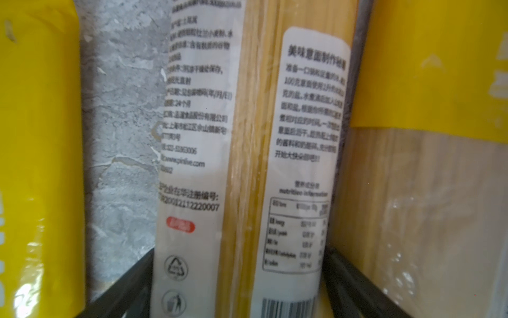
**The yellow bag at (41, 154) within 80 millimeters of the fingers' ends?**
no

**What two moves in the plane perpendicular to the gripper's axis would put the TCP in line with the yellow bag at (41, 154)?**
90 millimeters left, then 52 millimeters up

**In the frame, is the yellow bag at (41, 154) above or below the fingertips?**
above

